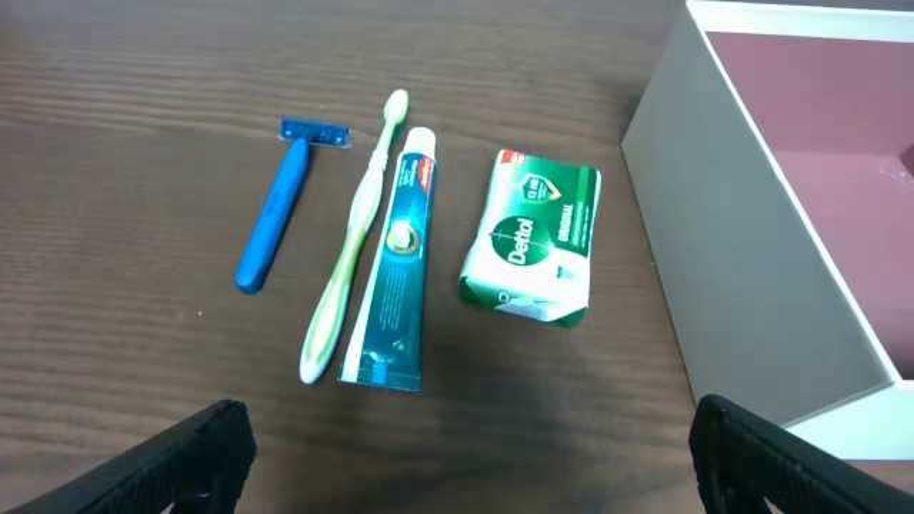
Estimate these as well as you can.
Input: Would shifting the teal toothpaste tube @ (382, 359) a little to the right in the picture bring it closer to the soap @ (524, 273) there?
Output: yes
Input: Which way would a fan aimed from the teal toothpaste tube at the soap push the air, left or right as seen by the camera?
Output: right
